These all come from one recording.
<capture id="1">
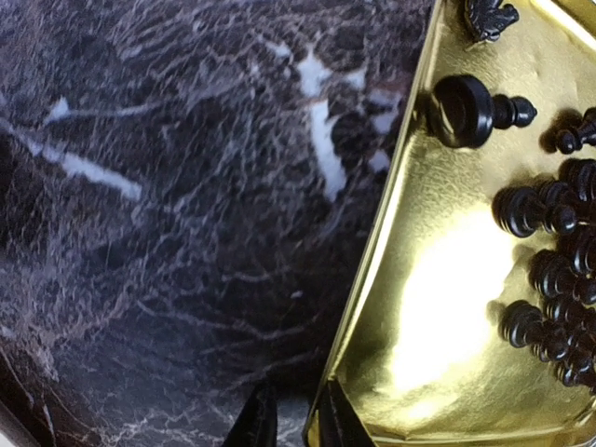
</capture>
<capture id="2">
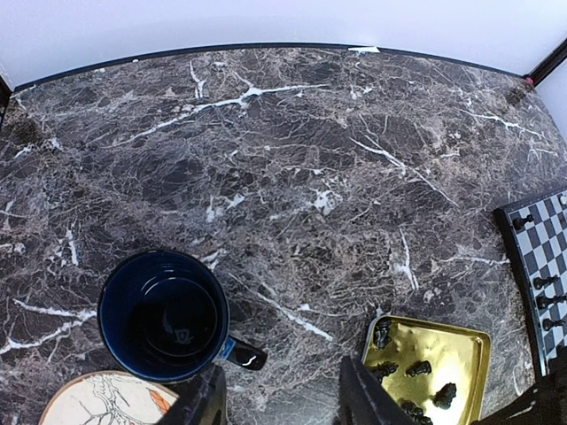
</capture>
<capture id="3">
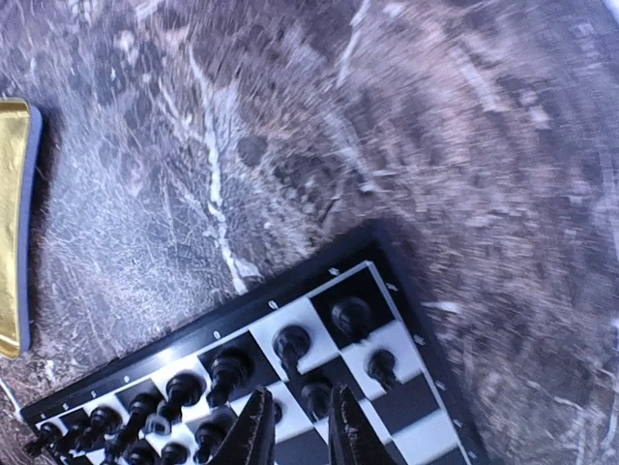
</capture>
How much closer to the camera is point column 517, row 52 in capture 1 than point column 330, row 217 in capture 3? 9.4 cm
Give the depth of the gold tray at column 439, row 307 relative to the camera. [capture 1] About 8.8 cm
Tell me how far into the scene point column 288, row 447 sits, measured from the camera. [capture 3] About 15.3 cm
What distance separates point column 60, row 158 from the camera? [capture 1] About 8.2 cm
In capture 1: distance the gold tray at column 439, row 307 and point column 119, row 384 About 11.5 cm
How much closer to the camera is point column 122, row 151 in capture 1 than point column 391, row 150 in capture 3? 8.0 cm
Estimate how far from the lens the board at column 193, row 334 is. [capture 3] About 15.1 cm
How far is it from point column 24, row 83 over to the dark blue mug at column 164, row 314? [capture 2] About 41.7 cm
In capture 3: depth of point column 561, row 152 About 15.9 cm
